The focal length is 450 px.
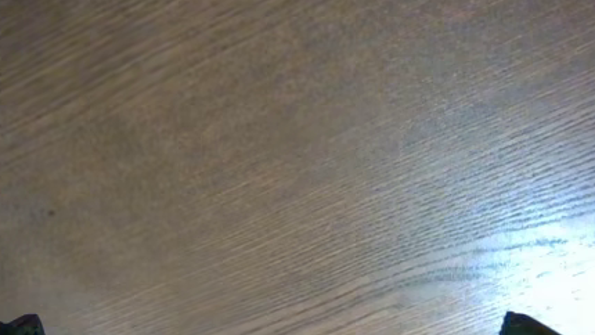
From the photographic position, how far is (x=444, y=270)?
25.6 cm

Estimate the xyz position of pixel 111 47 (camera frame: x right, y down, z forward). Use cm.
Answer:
(-9.5, -6.1, 22.2)

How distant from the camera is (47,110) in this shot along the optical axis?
0.228 meters

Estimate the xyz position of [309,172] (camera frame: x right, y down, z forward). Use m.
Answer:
(0.006, 0.003, 0.241)

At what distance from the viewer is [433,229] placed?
0.821 feet

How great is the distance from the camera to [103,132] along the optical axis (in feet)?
0.761

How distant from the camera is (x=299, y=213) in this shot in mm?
246

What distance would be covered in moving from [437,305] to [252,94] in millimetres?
158

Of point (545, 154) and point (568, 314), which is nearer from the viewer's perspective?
point (545, 154)

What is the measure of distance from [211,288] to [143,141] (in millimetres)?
92

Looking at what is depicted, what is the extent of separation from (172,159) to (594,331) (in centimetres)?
25.9

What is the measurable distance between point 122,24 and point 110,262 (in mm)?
131

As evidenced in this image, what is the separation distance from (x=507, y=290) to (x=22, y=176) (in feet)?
0.911

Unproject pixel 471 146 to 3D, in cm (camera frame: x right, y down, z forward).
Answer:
(9.0, -1.1, 24.0)

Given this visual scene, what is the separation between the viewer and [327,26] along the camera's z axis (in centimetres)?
22.4

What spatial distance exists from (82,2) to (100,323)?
181mm

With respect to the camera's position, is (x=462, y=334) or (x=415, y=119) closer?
(x=415, y=119)

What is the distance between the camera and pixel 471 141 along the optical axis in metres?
0.240

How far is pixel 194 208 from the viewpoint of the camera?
0.798 ft

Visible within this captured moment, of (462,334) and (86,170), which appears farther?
(462,334)

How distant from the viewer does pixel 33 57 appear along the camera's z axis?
0.222m
